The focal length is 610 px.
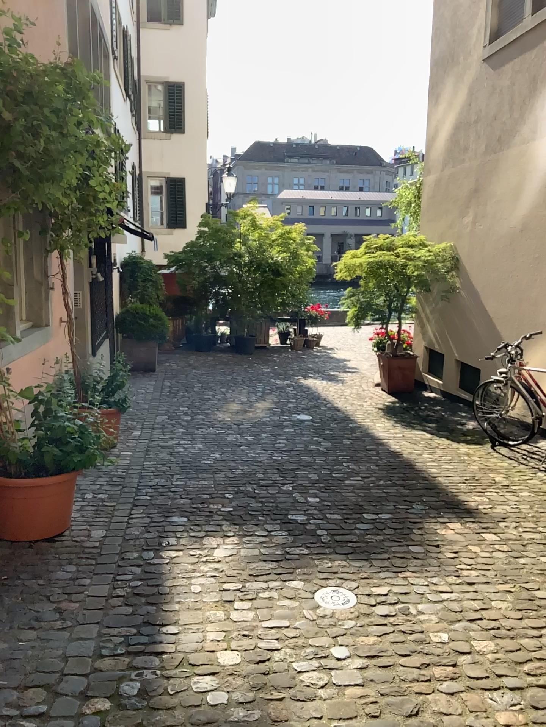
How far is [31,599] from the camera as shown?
8.75 ft

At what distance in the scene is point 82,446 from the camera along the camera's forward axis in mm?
3471

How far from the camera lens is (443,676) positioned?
2211 millimetres

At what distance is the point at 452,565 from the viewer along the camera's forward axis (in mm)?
3131

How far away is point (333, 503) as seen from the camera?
4.03 metres

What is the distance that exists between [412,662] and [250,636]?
626 millimetres

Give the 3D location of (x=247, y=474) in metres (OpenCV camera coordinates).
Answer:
(-0.20, 0.85, 4.58)

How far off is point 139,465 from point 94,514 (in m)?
1.01

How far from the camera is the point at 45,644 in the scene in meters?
2.33

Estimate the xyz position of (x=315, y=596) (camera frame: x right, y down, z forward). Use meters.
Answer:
(0.19, 1.06, 2.74)

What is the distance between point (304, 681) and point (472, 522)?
6.49 ft

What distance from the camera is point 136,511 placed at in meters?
3.74

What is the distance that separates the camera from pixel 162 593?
273 cm

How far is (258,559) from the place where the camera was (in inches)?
123

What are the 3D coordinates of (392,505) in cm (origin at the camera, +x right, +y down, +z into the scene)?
(78, 95, 403)

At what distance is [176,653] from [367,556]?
1.25 m
